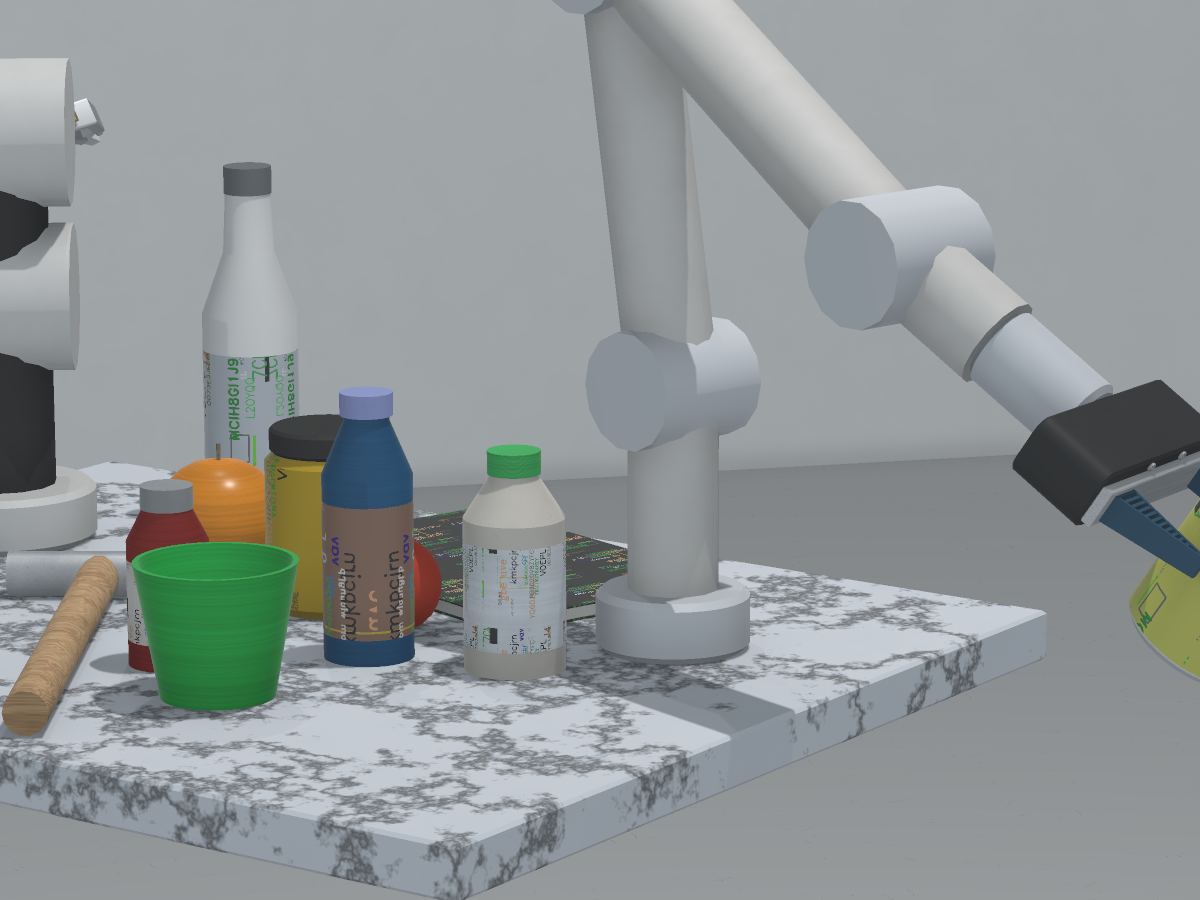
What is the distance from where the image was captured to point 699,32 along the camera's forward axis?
2474mm

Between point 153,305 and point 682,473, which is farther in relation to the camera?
point 153,305

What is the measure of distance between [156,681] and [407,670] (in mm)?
147

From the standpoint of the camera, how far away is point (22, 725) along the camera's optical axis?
7.973 feet

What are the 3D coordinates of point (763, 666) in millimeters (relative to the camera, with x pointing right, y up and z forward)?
(92, -121, 2572)

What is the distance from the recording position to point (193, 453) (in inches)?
245.71

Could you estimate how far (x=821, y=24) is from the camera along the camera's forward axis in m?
6.329

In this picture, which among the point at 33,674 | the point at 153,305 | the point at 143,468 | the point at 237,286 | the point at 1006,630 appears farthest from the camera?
the point at 153,305

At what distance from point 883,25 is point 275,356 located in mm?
3574

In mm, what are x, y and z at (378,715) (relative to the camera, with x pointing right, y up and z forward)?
(-119, -143, 2473)

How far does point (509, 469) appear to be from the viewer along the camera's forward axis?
2533 millimetres

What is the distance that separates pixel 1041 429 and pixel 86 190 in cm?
398.3

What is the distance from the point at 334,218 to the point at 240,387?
11.055 ft

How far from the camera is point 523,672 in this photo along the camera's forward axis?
2.543 meters

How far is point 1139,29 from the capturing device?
21.133 feet

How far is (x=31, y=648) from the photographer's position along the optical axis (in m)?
2.615
